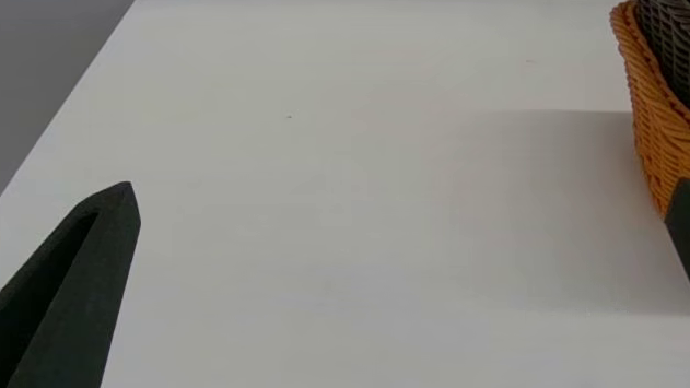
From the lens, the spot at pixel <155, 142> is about fifty-one centimetres away.
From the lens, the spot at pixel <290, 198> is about forty-six centimetres away.
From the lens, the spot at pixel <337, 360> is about thirty-five centimetres away.
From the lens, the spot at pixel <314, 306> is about thirty-eight centimetres away.
